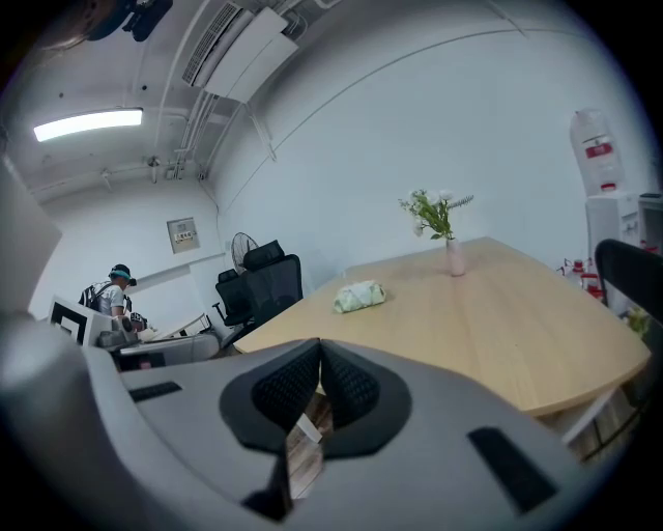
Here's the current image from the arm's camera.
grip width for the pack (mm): 82
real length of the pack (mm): 162
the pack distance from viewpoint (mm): 470
